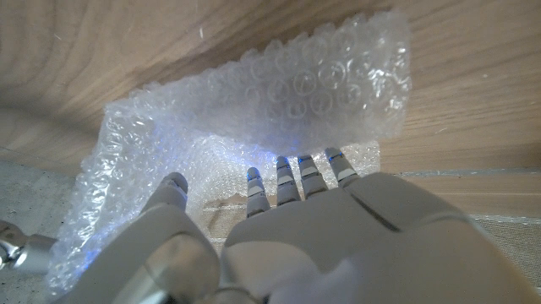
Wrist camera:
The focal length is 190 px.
farther object (the surface at 458,47 | the surface at 90,38): The surface at 90,38
Euclidean distance the surface at 115,67 to the surface at 90,38: 2 cm
camera depth of the surface at 51,127: 21 cm
the surface at 82,54 depth from viewpoint: 11 cm
